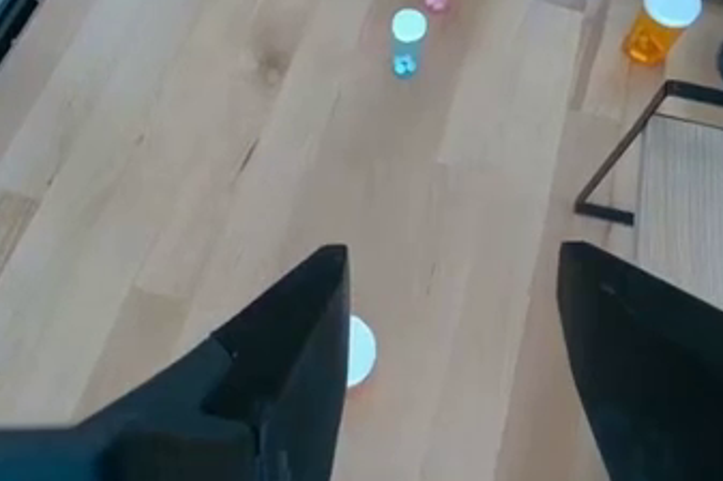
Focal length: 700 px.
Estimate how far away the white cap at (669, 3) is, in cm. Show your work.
Physical size ≈ 4.5 cm
Opposite edges: (644, 3), (700, 3)
Size in pixels = 700 − 644 = 56 px
Depth = focal length × physical size ÷ size in pixels = 700 × 4.5 ÷ 56 = 56.2 cm
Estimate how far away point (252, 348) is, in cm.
7.2
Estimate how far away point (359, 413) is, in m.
0.472
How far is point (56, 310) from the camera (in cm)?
49.4
